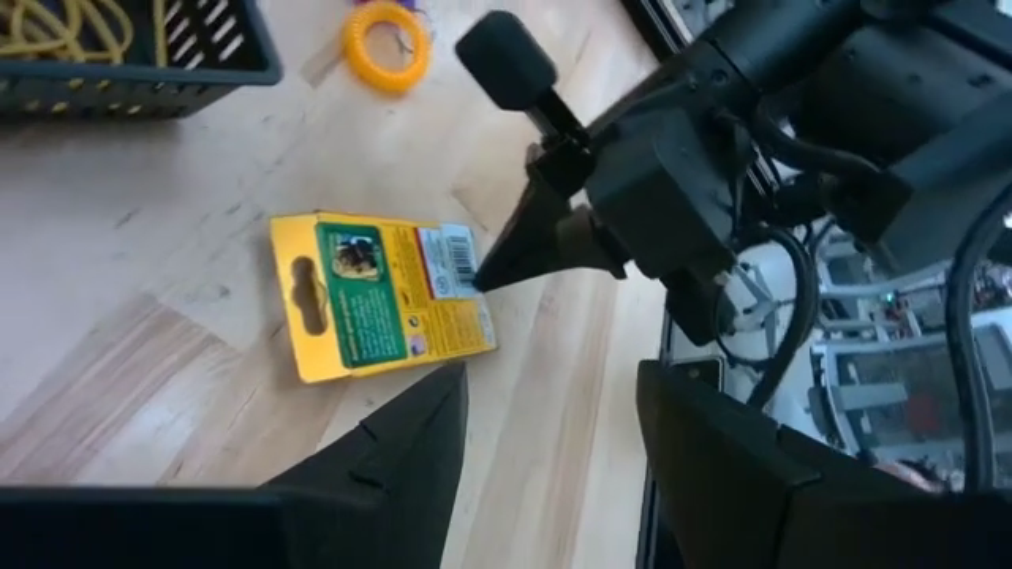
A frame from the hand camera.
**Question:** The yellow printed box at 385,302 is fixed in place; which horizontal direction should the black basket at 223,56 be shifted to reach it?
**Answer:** right

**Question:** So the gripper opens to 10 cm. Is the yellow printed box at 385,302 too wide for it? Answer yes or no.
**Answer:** No

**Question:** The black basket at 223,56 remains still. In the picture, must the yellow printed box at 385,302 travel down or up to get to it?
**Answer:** up

